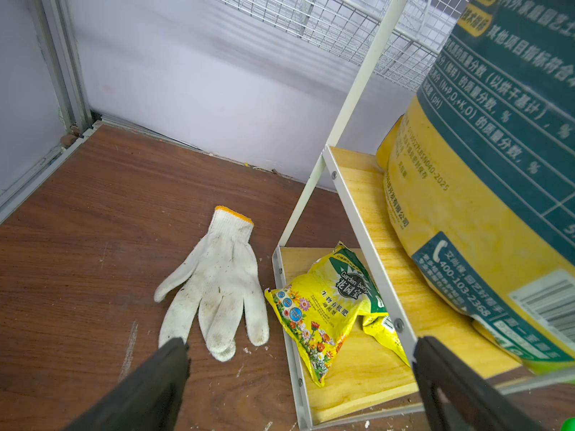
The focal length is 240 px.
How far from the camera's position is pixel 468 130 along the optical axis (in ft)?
0.397

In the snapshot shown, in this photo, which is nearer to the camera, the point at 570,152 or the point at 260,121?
the point at 570,152

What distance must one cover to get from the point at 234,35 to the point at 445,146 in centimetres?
38.6

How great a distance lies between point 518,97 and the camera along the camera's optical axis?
101 mm

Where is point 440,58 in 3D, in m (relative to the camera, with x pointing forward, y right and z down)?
(0.144, 0.094, -0.090)

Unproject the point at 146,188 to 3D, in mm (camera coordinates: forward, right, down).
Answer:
(394, -222, -41)

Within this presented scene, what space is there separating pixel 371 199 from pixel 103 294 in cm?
30.7

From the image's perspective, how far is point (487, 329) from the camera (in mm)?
130

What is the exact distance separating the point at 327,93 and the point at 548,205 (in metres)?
0.415

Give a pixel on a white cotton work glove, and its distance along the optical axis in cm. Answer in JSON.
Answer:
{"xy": [218, 284], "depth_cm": 31.4}

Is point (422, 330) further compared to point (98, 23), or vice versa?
point (98, 23)

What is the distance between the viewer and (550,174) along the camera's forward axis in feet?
0.307

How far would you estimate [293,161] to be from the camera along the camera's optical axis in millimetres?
540

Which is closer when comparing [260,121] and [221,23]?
[221,23]

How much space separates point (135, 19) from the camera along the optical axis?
14.71 inches

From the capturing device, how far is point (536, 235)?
0.330 feet

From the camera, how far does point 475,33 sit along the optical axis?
119 millimetres

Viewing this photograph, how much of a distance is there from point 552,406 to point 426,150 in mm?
547
